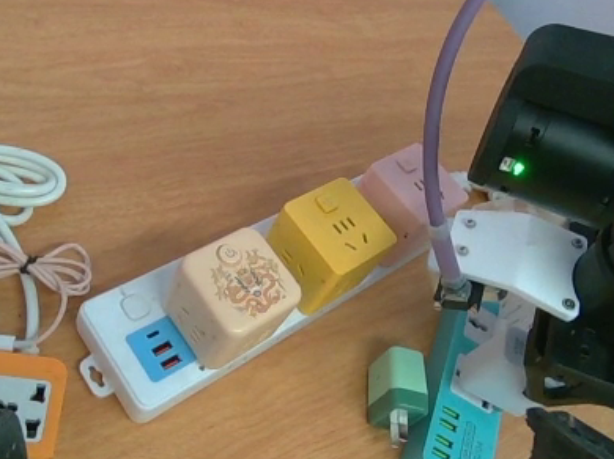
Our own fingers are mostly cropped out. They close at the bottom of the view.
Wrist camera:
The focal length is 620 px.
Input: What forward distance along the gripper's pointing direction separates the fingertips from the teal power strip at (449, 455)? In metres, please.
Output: 0.221 m.
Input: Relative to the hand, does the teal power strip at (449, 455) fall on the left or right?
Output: Right, no doubt.
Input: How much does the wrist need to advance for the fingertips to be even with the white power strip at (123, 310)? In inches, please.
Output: Approx. 9.6 in.
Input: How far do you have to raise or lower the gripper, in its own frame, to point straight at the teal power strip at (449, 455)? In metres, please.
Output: It's 0.232 m down.
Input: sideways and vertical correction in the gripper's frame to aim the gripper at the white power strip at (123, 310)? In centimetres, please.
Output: Move 9.3 cm left and 13.9 cm down.
